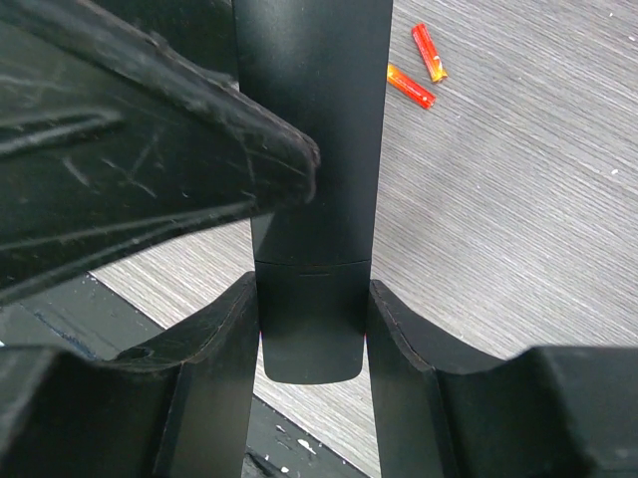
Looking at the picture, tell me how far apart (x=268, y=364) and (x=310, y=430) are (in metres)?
0.197

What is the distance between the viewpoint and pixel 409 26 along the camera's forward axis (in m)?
0.287

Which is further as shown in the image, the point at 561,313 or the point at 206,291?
the point at 206,291

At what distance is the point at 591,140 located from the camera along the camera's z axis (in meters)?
0.270

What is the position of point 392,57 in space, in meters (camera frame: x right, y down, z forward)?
(0.054, -0.135, 0.290)

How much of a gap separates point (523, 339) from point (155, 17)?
293 mm

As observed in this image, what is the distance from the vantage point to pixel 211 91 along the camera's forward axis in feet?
0.205

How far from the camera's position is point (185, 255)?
32.2cm

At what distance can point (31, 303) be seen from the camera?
34.5 centimetres

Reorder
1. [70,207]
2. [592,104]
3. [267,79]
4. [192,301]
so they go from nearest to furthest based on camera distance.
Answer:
1. [70,207]
2. [267,79]
3. [592,104]
4. [192,301]

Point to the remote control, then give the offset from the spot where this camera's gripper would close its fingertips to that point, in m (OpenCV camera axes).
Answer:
(344, 179), offset (0.009, -0.034, -0.040)

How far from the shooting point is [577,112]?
0.888 ft

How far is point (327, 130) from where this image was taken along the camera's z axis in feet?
0.334

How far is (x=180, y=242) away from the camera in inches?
12.66

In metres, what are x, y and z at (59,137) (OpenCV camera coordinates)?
(-0.039, -0.015, 0.058)

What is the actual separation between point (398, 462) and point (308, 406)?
0.238 m

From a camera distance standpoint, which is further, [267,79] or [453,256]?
[453,256]

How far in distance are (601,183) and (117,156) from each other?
1.018ft
